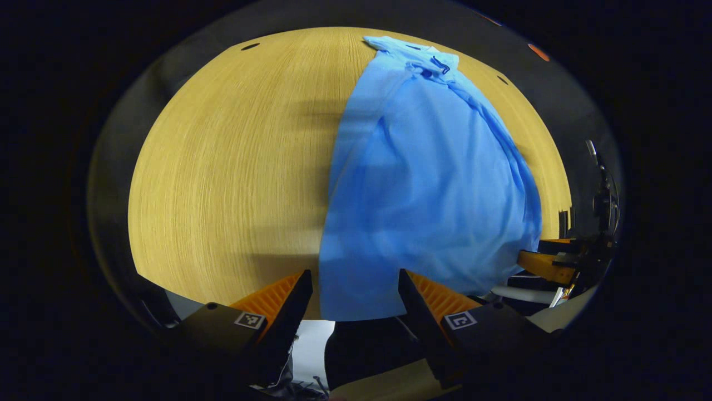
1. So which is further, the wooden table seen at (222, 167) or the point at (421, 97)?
The point at (421, 97)
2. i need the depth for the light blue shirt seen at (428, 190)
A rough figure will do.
Approx. 18 cm
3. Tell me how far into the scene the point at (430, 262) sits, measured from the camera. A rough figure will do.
Approx. 16 cm
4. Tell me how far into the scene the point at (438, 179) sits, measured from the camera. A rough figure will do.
Approx. 18 cm
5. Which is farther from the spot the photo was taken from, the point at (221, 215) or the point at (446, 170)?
The point at (446, 170)
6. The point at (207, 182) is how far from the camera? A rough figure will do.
Approx. 15 cm
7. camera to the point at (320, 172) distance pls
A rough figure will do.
Approx. 17 cm
